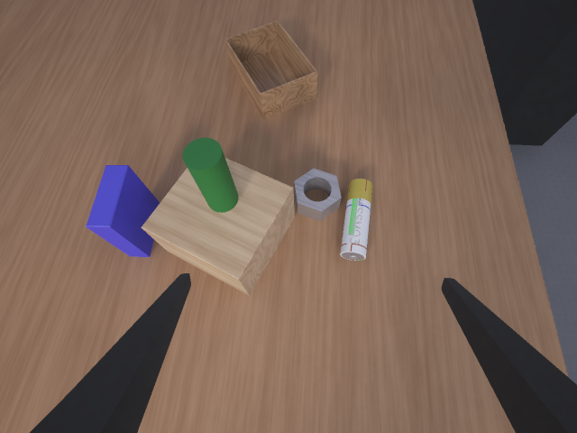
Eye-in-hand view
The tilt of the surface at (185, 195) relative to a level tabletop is 0°.
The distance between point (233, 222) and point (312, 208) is 2.9in.
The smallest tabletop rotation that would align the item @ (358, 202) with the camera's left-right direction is 79°.
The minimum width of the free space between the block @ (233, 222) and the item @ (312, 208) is 0.2in.
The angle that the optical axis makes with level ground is 65°.
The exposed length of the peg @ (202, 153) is 2.2in.
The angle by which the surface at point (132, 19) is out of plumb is 90°.
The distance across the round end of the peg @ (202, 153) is 0.9in.
